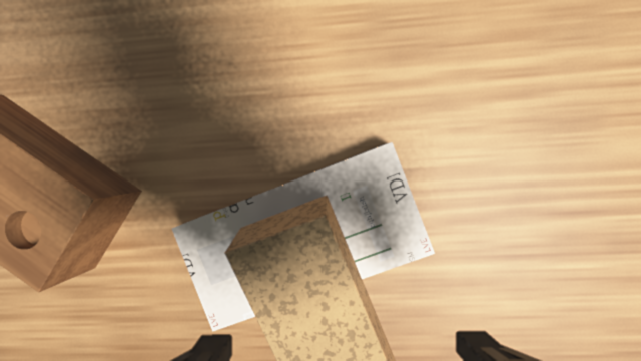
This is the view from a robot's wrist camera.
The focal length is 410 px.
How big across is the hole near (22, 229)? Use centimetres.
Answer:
1.9
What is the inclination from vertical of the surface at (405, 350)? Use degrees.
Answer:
90
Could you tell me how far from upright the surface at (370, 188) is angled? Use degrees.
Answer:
90
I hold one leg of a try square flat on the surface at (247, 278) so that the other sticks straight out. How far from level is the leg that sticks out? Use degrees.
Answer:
80
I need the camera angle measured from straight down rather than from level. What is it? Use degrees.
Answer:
7
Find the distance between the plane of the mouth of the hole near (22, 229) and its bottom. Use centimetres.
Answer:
1.0
